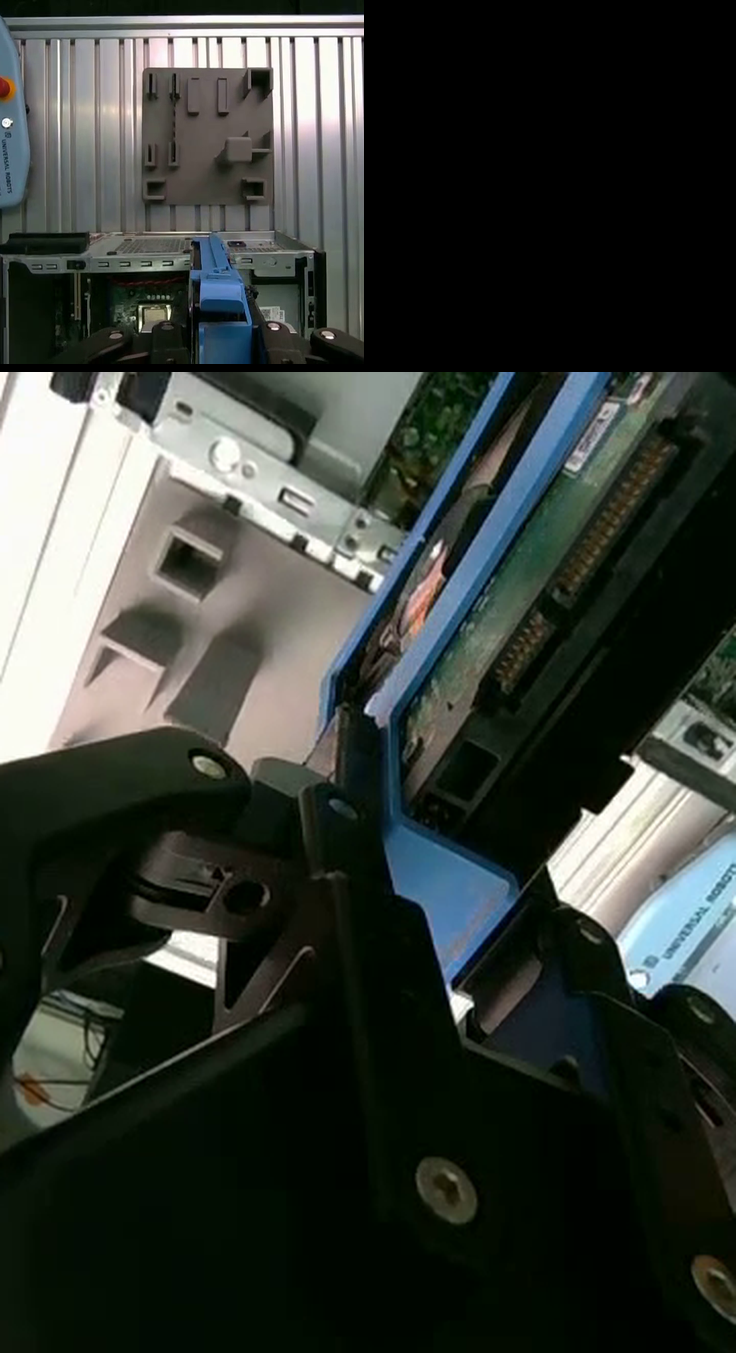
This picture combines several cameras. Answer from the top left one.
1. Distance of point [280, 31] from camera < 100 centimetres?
yes
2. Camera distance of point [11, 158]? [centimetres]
approximately 44.9 centimetres
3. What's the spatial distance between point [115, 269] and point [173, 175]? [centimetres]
approximately 19.9 centimetres
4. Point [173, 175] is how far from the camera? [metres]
approximately 0.472 metres
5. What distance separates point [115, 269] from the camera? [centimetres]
approximately 30.9 centimetres
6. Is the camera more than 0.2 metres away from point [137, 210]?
yes
